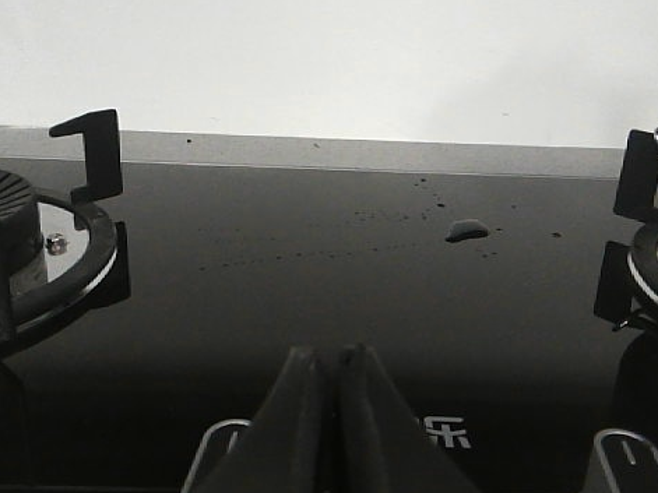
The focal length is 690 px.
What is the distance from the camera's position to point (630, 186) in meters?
0.380

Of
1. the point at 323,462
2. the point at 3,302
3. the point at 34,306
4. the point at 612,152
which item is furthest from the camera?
the point at 612,152

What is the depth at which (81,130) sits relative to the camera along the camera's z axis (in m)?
0.365

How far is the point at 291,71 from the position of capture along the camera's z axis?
0.543 metres

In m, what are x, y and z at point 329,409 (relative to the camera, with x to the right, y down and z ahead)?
(0.000, 0.024, 0.104)

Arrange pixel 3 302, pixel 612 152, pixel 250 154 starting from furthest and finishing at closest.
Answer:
1. pixel 612 152
2. pixel 250 154
3. pixel 3 302

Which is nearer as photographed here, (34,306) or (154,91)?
(34,306)

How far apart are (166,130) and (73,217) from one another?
20.5cm

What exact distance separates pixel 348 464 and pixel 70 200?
33.4 centimetres

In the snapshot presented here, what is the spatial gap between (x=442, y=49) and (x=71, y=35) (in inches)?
11.38

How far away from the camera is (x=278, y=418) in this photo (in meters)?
0.089

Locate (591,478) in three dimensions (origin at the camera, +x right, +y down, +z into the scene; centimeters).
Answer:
(6.5, 5.7, 17.5)

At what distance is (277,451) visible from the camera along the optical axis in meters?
0.081

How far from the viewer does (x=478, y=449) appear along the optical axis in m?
0.235

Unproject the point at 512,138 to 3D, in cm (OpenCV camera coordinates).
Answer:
(15.2, -8.9, 56.8)

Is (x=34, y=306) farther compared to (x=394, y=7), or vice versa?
(x=394, y=7)

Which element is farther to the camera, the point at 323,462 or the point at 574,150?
the point at 574,150

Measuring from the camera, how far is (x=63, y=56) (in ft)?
1.764

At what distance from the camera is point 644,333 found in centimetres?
30.5

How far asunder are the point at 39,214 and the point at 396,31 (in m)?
0.302

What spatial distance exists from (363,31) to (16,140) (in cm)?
28.2

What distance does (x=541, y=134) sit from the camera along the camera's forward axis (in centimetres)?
56.6

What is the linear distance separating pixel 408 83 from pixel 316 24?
87mm
